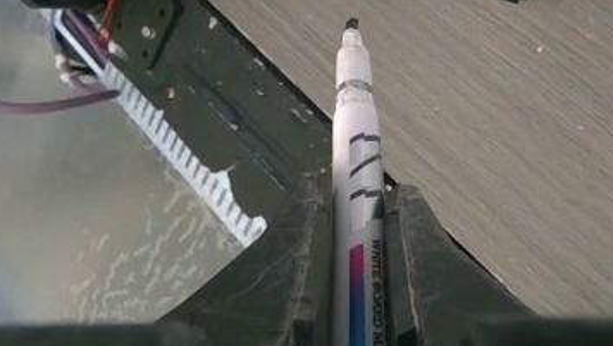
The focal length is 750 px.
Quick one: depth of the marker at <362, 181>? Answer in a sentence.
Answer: The camera is separated from the marker at <362, 181> by 14.4 cm.
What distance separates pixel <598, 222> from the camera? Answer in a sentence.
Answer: Pixel <598, 222> appears at a camera distance of 40.3 cm.
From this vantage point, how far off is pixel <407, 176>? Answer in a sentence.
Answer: Pixel <407, 176> lies at roughly 48.1 cm from the camera.
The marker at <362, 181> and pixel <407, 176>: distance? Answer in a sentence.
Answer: The actual distance between the marker at <362, 181> and pixel <407, 176> is close to 34.2 cm.
